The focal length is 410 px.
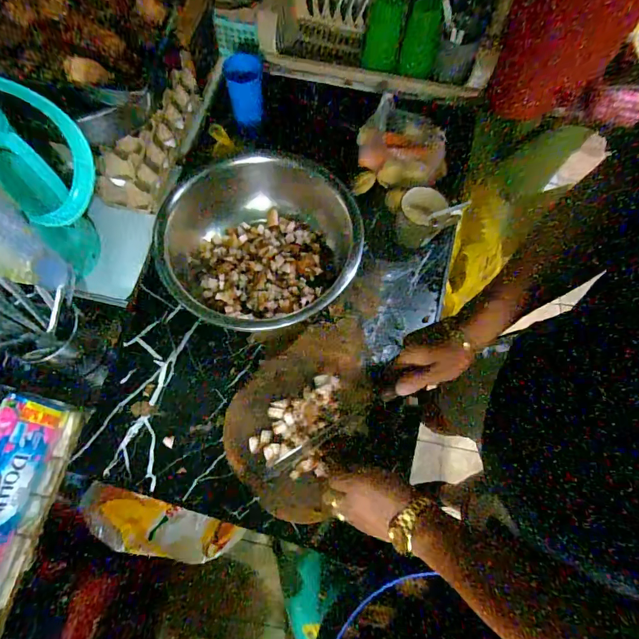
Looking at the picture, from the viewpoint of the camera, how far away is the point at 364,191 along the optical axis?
86.9 centimetres

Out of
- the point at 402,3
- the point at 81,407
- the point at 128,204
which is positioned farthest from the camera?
the point at 402,3

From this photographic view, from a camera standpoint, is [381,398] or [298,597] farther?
[298,597]

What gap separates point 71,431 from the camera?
1.979ft

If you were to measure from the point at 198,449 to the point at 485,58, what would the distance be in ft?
2.990

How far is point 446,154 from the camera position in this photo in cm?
87.1

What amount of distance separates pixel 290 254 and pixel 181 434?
0.372m

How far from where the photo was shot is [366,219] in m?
0.861

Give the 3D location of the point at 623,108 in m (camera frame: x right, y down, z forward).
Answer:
(0.620, -0.429, 0.873)

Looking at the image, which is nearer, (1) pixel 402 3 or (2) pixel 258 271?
(2) pixel 258 271

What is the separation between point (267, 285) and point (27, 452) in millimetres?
436

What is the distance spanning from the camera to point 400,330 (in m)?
0.774

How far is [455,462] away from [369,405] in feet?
2.840

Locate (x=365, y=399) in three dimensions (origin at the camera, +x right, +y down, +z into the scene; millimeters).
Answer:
(72, 128, 647)

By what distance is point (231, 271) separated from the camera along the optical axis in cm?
76.2

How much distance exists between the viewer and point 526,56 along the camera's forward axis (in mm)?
787

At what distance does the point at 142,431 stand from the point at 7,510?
203 millimetres

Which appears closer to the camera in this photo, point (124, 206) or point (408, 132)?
point (124, 206)

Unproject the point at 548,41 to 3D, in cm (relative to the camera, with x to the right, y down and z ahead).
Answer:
(41.0, -49.9, 76.6)

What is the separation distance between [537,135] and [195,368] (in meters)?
0.850

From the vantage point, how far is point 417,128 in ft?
2.860

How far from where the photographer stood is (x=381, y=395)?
647 millimetres

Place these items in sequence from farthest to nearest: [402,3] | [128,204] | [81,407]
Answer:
[402,3] → [128,204] → [81,407]
